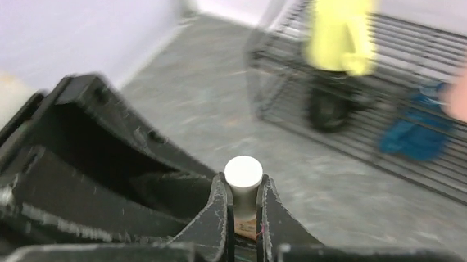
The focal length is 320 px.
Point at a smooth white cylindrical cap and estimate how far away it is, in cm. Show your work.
Position in the image: (243, 170)
Edge pixels: (243, 155), (243, 219)
Apparent size = 219 - 155 = 64 px
Actual size ≈ 2.7 cm
Distance = focal length * actual size / apparent size = 320 * 2.7 / 64 = 13.5 cm
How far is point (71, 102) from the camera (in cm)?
13.2
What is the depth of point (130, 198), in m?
0.176
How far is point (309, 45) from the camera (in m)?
0.444
